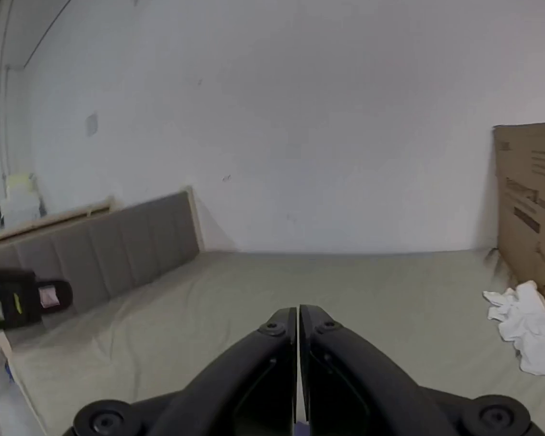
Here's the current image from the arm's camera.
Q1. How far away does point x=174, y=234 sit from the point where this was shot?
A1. It's 1.385 meters away.

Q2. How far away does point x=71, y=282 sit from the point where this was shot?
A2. It's 0.881 meters away.

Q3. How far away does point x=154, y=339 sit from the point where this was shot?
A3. It's 0.741 meters away.

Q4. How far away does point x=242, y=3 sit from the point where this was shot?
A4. It's 1.094 meters away.

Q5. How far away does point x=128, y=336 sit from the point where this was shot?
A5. It's 0.753 meters away.

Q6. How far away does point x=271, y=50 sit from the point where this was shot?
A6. It's 1.105 meters away.

